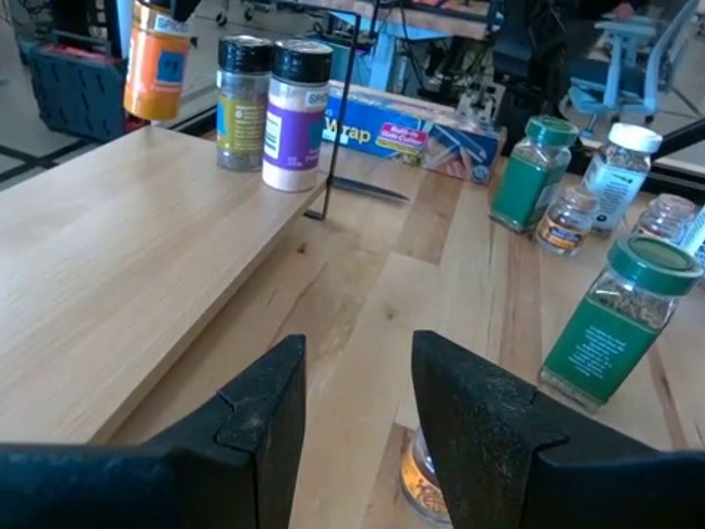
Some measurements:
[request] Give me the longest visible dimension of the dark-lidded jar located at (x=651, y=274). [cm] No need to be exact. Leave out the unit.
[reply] 11
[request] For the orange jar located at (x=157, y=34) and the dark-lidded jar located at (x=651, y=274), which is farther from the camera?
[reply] orange jar
